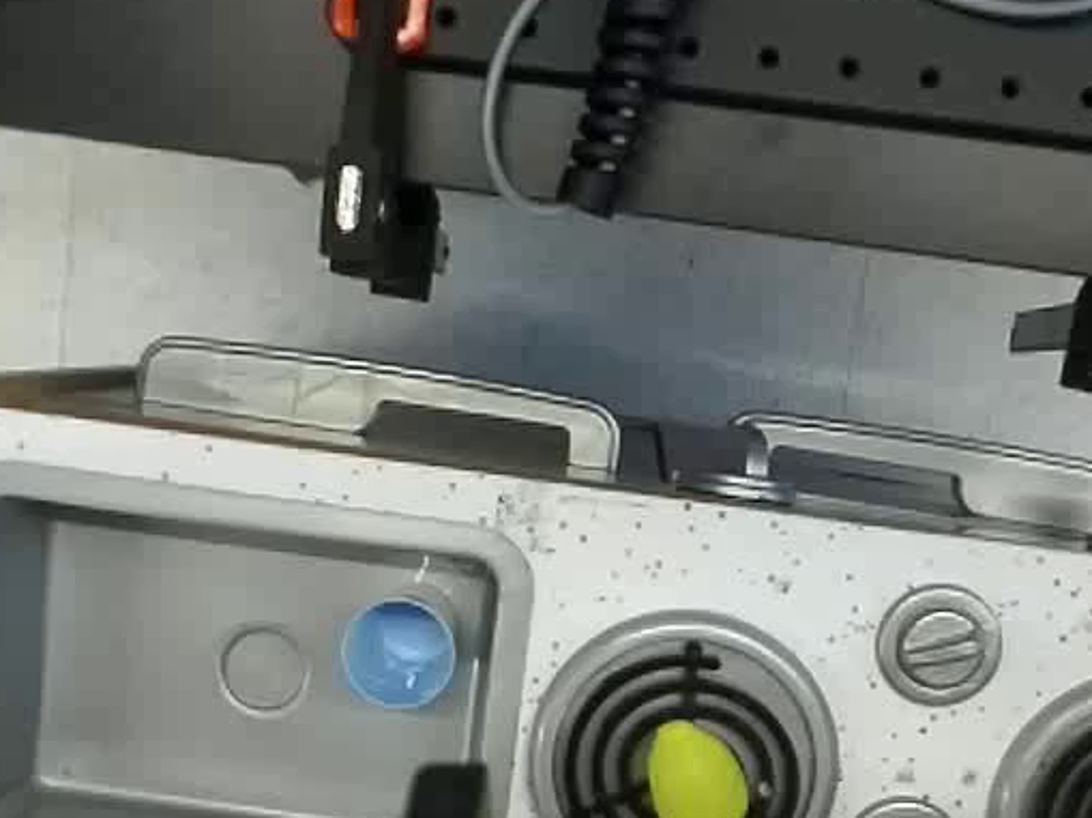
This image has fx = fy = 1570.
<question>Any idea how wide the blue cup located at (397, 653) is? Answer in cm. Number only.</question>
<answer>4.8</answer>
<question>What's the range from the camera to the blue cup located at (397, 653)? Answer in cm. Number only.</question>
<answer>66.6</answer>
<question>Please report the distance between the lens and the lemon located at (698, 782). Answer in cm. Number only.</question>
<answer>64.4</answer>
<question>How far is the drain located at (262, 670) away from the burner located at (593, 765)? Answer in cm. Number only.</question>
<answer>17.7</answer>
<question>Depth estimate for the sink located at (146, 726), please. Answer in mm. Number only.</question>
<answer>742</answer>
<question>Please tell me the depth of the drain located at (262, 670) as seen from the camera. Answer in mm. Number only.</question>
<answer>739</answer>
